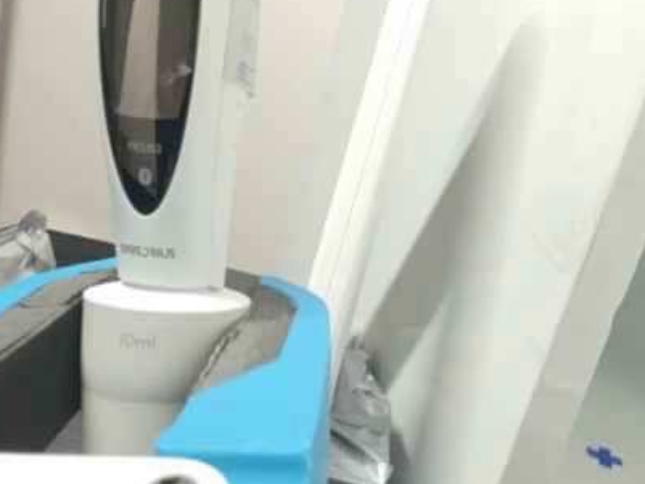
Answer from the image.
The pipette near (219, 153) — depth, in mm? Somewhere near 110 mm.
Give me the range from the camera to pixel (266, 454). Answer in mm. Pixel (266, 454) sits about 76 mm away.
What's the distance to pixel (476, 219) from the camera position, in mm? Around 360 mm.
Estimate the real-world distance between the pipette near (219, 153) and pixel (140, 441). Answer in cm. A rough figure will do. It's about 5 cm.
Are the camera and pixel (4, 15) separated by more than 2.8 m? No.
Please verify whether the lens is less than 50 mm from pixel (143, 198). No.
